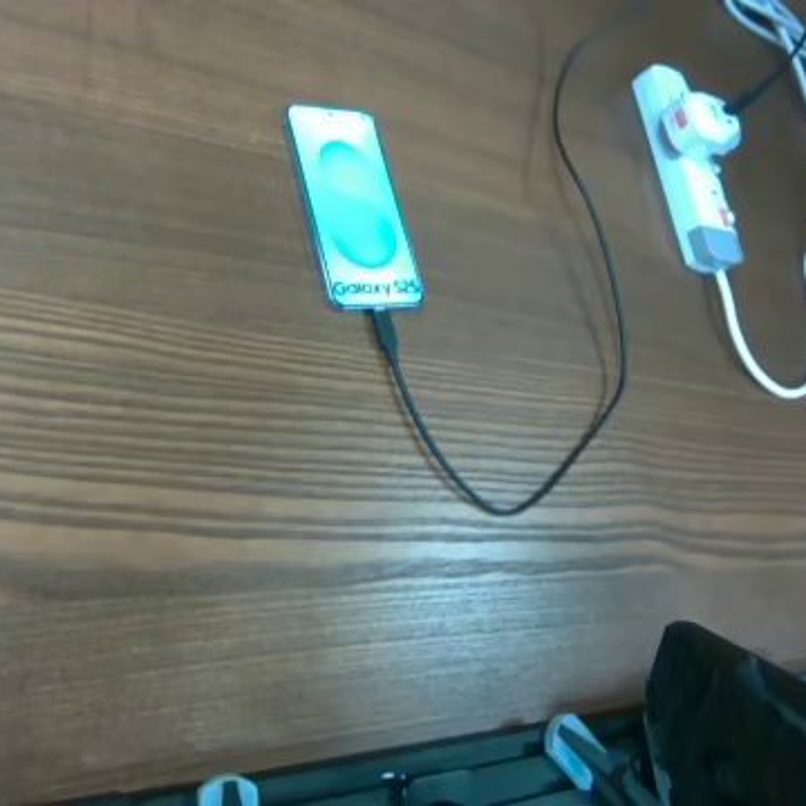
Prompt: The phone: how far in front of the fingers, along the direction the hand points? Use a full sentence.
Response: Ignoring sideways offset, the phone is ahead of the fingertips along the tool axis by 41 centimeters.

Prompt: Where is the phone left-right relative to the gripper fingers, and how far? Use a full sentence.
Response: Measured sideways from the fingers, the position of the phone is 3 centimeters to the right.

